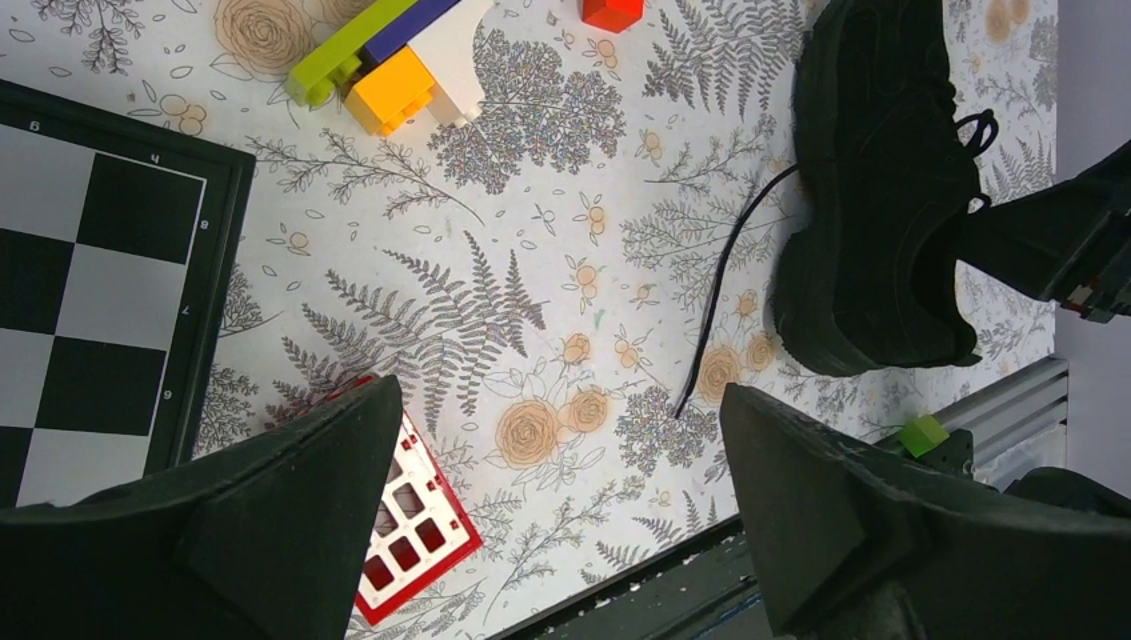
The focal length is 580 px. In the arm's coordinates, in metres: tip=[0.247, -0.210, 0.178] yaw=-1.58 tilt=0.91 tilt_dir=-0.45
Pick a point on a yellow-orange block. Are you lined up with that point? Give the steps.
Yellow-orange block: at (390, 94)
Where the gripper would land if it went straight down: (404, 339)
Gap right in the image ~ -0.014 m
Gap up in the image ~ 0.112 m
Image right, in the arm's axes = (cos(yaw), sin(yaw)) = (cos(-1.58), sin(-1.58)) = (-0.009, -1.000)
Image up, in the arm's axes = (-sin(yaw), cos(yaw)) = (1.000, -0.009)
Move = gap right * image right + gap up * image up = -0.014 * (-0.009, -1.000) + 0.112 * (1.000, -0.009) = (0.112, 0.013) m
New position = tip + move = (0.247, -0.210) + (0.112, 0.013) = (0.359, -0.197) m
Distance to move = sqrt(0.112**2 + 0.013**2) = 0.113 m
Lined up (within 0.02 m)? 0.113 >= 0.02, so no
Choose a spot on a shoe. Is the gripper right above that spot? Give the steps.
Shoe: at (866, 307)
Where the gripper would land if it went straight down: (404, 339)
Gap right in the image ~ 0.282 m
Gap up in the image ~ 0.016 m
Image right, in the arm's axes = (cos(yaw), sin(yaw)) = (cos(-1.58), sin(-1.58)) = (-0.009, -1.000)
Image up, in the arm's axes = (-sin(yaw), cos(yaw)) = (1.000, -0.009)
Move = gap right * image right + gap up * image up = 0.282 * (-0.009, -1.000) + 0.016 * (1.000, -0.009) = (0.013, -0.282) m
New position = tip + move = (0.247, -0.210) + (0.013, -0.282) = (0.260, -0.492) m
Distance to move = sqrt(0.013**2 + (-0.282)**2) = 0.282 m
Lined up (within 0.02 m)? 0.282 >= 0.02, so no
